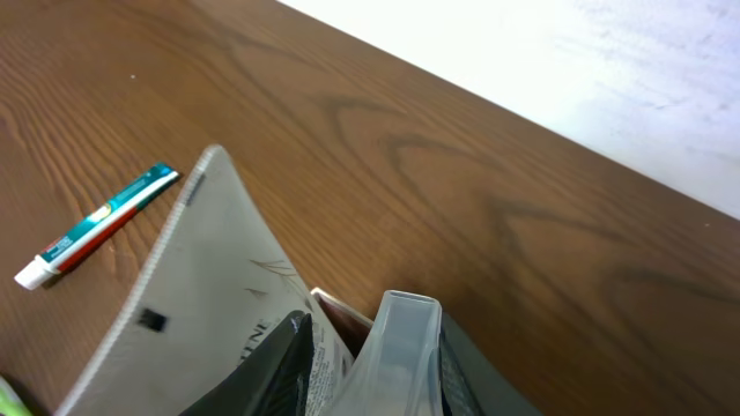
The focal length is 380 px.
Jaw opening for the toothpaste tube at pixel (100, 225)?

I'd estimate 2.5 cm.

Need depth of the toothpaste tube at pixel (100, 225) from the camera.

31.5 cm.

